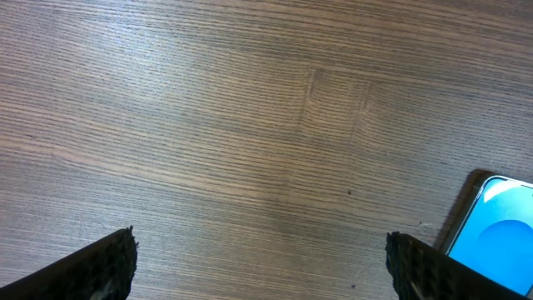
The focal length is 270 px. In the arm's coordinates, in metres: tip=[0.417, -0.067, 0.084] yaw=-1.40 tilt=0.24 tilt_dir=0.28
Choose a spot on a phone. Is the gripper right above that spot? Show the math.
Phone: pixel (491, 241)
Where the gripper would land: (269, 169)
Error right in the image ≈ 0.159 m
Error up in the image ≈ -0.049 m
Image right, in the arm's axes = (cos(yaw), sin(yaw)) = (cos(-1.40), sin(-1.40)) = (0.170, -0.985)
Image up, in the arm's axes = (-sin(yaw), cos(yaw)) = (0.985, 0.170)
Move = error right × image right + error up × image up = 0.159 × (0.170, -0.985) + (-0.049) × (0.985, 0.170) = (-0.021, -0.165) m
Target = tip + move = (0.417, -0.067) + (-0.021, -0.165) = (0.396, -0.232) m
Length of the move = √((-0.021)² + (-0.165)²) = 0.166 m
Lined up (within 0.02 m)? 0.166 ≥ 0.02, so no
